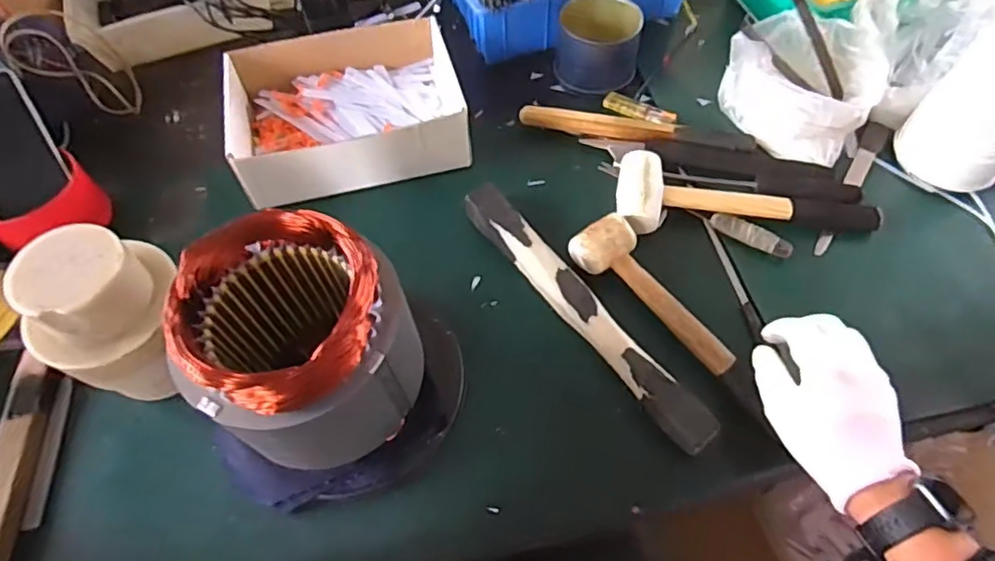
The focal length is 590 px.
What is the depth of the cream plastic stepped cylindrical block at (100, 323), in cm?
47.3
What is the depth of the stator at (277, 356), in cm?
42.3
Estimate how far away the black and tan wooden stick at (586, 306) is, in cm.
54.5
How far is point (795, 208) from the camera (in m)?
0.575
